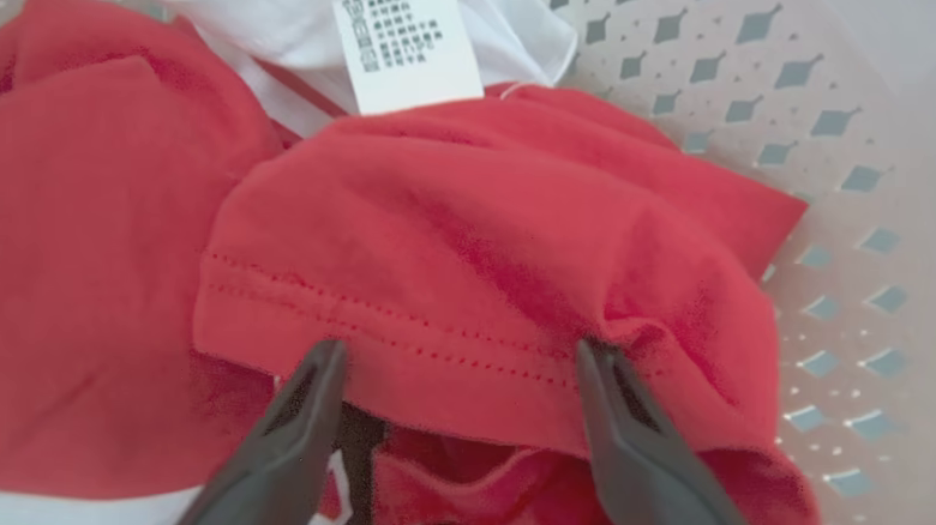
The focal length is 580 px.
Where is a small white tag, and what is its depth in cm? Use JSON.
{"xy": [408, 42], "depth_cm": 13.6}
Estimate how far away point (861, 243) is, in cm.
12.6
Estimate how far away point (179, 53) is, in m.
0.14
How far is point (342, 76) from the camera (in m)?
0.14
